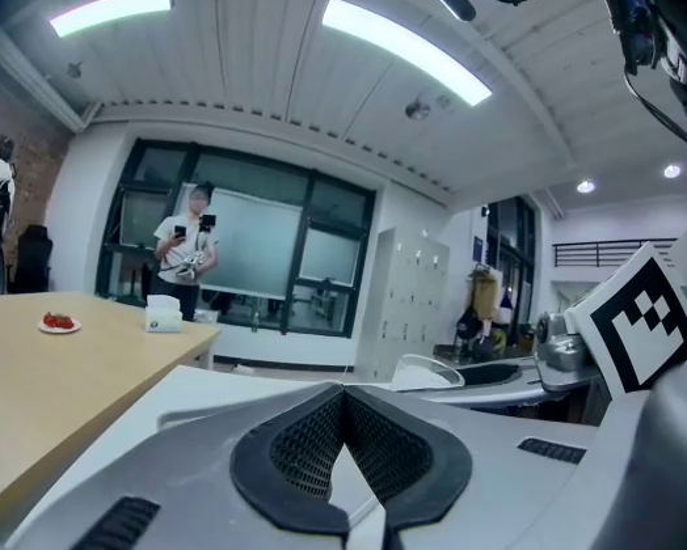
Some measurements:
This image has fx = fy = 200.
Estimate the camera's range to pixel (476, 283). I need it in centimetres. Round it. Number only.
269
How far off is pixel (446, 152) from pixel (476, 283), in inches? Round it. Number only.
74
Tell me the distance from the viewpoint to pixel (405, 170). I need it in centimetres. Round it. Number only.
255
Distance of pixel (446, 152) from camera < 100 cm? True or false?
False
